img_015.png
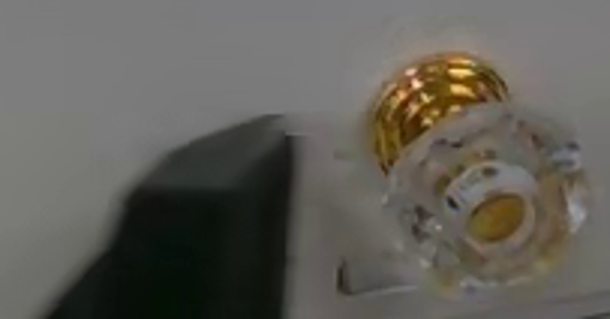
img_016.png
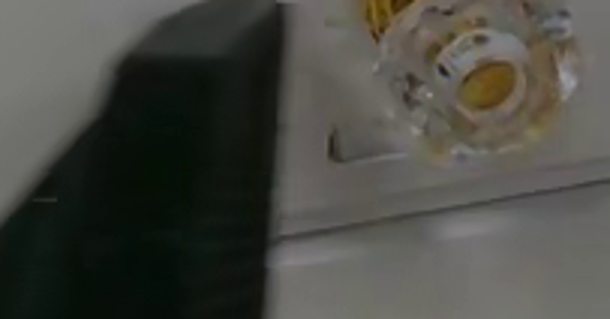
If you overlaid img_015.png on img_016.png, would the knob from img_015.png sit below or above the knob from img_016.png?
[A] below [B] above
A

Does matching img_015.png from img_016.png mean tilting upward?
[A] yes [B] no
A

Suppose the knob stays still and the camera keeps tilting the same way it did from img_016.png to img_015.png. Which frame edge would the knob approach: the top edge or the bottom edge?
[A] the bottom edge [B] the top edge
A

